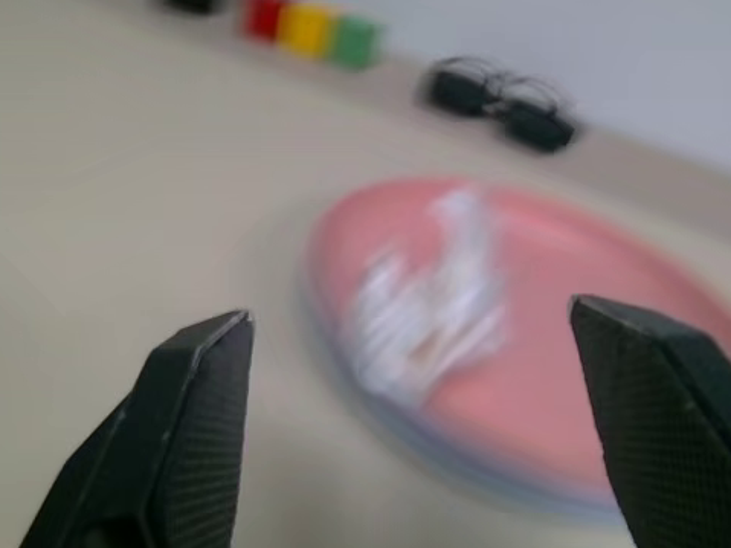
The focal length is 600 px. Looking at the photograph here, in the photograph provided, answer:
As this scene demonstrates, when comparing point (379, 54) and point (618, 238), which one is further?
point (379, 54)

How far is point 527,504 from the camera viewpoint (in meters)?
0.18

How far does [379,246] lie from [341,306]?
0.05 metres

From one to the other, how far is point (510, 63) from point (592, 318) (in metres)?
0.56

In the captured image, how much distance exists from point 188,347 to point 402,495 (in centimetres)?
12.0

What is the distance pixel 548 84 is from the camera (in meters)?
0.60

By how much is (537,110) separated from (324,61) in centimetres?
20.7

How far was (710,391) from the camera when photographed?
6.7 centimetres

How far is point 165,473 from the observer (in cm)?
6.1

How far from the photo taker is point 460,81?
1.746 feet

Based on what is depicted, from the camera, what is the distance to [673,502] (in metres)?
0.07

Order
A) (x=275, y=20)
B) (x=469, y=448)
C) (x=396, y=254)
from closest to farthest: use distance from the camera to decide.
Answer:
(x=469, y=448) → (x=396, y=254) → (x=275, y=20)

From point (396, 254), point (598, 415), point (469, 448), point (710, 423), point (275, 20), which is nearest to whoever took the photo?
point (710, 423)

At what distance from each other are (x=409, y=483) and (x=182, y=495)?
0.13 m

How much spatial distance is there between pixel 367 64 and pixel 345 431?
471 millimetres

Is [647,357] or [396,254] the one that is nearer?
[647,357]

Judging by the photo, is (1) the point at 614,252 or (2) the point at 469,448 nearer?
(2) the point at 469,448

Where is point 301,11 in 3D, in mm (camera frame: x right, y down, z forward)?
(-59, -243, 553)

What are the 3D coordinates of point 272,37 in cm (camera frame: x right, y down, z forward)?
(-8.9, -22.8, 57.6)

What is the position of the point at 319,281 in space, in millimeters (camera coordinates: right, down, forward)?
(-18, 3, 239)

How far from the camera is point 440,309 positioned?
251 millimetres

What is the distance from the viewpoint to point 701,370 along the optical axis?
70mm

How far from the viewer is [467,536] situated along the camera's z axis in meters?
0.17
